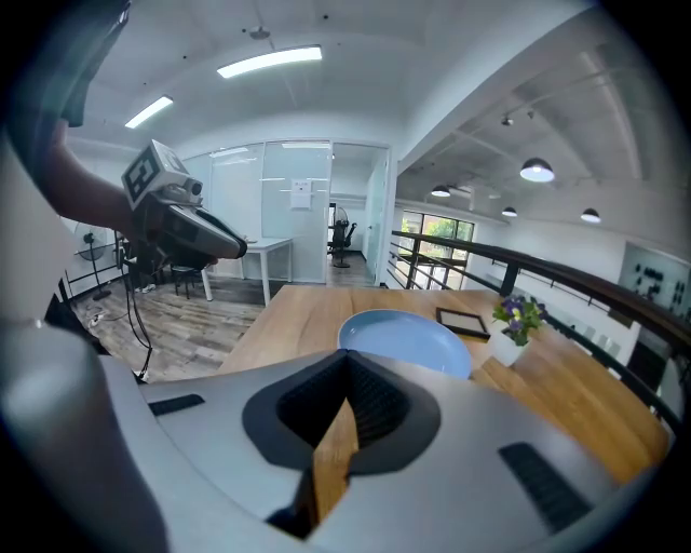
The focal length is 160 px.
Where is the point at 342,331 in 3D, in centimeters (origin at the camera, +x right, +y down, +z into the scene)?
(-1.1, 11.6, 32.4)

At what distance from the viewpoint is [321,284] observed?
9.125 feet

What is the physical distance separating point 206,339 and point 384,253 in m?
2.612

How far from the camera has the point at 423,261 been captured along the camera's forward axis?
557.8 cm

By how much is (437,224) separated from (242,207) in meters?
6.077

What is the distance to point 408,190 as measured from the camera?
4.635 m

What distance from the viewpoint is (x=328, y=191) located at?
238.8cm

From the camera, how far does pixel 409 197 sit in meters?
4.706

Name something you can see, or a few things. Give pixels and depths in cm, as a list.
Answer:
- plate [410, 338]: 33.8 cm

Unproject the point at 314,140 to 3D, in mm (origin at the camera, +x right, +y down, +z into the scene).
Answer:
(-516, -2078, 2087)

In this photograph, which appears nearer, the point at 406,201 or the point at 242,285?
the point at 242,285

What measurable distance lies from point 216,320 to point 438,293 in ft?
6.776

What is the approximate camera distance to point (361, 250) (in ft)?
17.681

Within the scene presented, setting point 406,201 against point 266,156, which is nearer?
point 266,156

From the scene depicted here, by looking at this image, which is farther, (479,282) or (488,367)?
(479,282)

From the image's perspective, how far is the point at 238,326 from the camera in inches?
57.06

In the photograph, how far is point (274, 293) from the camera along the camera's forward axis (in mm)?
2237

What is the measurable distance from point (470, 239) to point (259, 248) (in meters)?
7.244
